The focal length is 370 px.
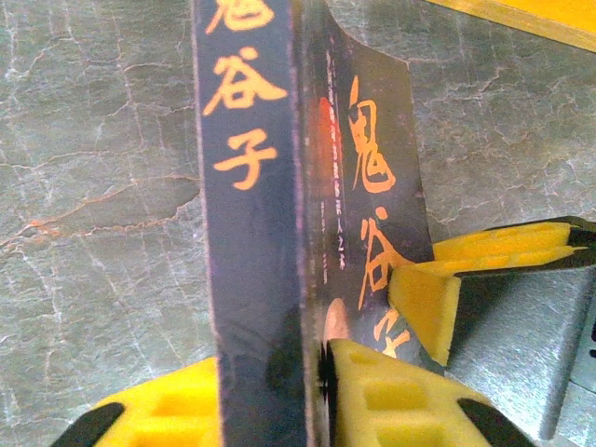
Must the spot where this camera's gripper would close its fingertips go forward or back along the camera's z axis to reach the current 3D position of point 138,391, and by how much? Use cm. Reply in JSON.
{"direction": "back", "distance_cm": 2.6}

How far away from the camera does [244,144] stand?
5.1cm

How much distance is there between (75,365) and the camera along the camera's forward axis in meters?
0.133

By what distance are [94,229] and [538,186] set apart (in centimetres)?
22.5

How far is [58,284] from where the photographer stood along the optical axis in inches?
5.19

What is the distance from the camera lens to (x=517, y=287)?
10.8 cm

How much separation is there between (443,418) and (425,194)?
0.455ft

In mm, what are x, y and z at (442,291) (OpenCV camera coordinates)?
(50, 22, 122)

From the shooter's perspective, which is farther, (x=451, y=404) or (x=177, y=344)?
(x=177, y=344)

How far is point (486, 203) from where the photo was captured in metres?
0.193

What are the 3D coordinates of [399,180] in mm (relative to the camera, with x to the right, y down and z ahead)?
(47, -19, 161)

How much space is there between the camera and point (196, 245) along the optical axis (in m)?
0.147

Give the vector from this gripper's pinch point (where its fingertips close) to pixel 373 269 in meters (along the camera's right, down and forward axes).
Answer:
(0.031, -0.017, 0.054)

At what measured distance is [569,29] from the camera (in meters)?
0.202

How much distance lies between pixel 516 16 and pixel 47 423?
0.282 m

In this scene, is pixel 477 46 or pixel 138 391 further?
pixel 477 46

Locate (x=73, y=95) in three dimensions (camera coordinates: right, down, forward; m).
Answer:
(-0.082, -0.048, 0.135)

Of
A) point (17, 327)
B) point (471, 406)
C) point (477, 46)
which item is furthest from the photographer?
point (477, 46)

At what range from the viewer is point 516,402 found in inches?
4.51

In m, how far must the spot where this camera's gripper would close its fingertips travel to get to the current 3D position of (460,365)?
0.064

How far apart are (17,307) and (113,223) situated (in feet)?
0.141

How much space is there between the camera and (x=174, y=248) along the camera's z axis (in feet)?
0.474

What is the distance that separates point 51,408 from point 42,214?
70 mm

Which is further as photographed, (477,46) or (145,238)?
(477,46)

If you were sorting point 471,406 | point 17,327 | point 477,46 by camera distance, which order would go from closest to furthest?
point 471,406
point 17,327
point 477,46

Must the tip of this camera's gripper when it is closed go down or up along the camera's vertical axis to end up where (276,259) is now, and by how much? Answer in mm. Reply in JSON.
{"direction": "up", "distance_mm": 30}
